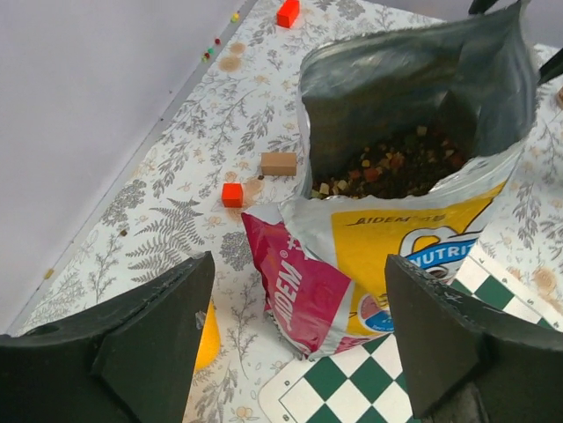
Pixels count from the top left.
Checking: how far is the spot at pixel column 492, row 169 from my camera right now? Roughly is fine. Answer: 8 inches.
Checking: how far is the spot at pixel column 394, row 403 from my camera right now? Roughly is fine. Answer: 16 inches.
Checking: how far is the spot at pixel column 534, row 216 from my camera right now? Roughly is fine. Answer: 20 inches.
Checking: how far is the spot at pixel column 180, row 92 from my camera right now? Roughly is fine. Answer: 26 inches.
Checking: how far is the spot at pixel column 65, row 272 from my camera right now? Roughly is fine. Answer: 20 inches.
